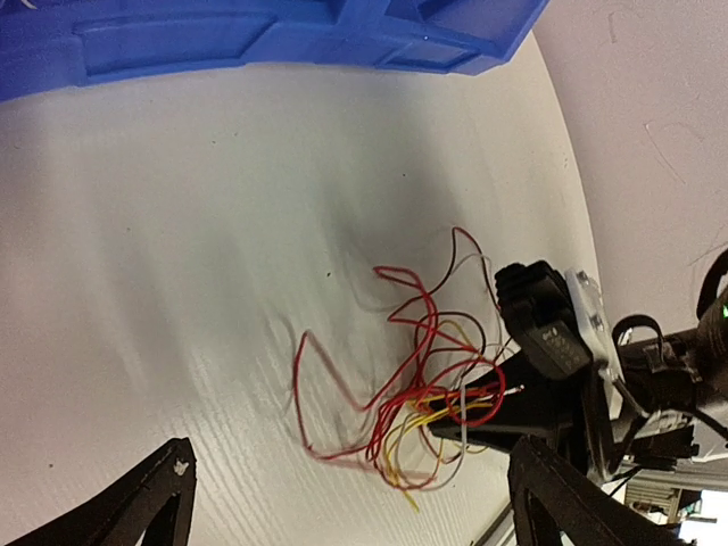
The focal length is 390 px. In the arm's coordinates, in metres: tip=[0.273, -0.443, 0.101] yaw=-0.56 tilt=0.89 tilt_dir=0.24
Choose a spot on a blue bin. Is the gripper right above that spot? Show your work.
Blue bin: at (64, 42)
Going straight down, the gripper lands at: (225, 408)
Gap right in the picture ≈ -0.086 m
Gap up in the picture ≈ 0.117 m
Picture right, in the arm's axes = (cos(yaw), sin(yaw)) = (cos(-0.56), sin(-0.56)) = (0.847, -0.531)
Picture up, in the arm's axes = (-sin(yaw), cos(yaw)) = (0.531, 0.847)
Move = gap right · picture right + gap up · picture up = -0.086 · (0.847, -0.531) + 0.117 · (0.531, 0.847) = (-0.011, 0.145) m
Goal = tip + move = (0.273, -0.443) + (-0.011, 0.145) = (0.262, -0.298) m
Distance to move = √((-0.011)² + 0.145²) = 0.145 m
Lined up (within 0.02 m)? 0.145 ≥ 0.02, so no
